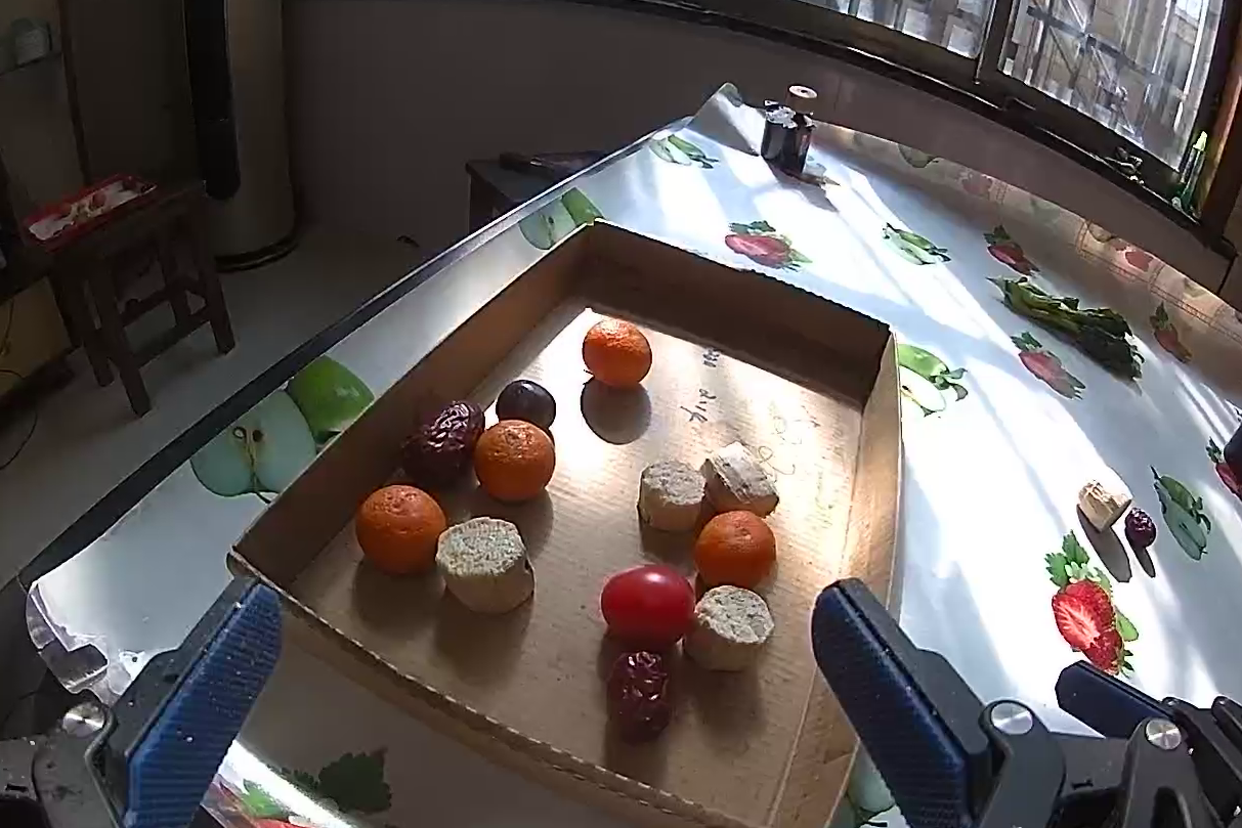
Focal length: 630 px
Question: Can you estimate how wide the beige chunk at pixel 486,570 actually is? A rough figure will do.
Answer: 3 cm

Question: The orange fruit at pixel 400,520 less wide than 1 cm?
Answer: no

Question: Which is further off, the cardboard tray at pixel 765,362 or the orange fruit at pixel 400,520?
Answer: the cardboard tray

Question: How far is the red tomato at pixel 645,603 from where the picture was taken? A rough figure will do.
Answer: 20 cm

